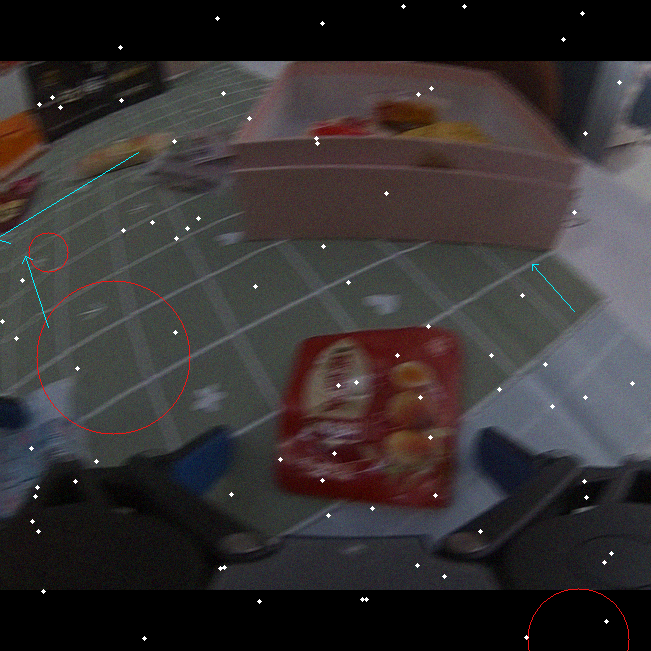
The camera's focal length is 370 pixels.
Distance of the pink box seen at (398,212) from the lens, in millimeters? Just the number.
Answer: 211
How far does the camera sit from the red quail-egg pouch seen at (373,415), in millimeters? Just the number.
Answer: 144
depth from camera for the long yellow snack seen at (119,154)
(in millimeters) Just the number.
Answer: 319
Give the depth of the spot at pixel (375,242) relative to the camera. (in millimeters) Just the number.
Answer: 227
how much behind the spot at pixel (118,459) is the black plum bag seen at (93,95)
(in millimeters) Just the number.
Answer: 297
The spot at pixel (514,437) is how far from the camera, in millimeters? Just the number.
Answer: 149
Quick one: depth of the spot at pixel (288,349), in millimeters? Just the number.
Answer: 185
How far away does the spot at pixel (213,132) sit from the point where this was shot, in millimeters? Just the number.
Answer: 328
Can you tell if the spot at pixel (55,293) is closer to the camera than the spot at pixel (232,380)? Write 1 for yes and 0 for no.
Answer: 0
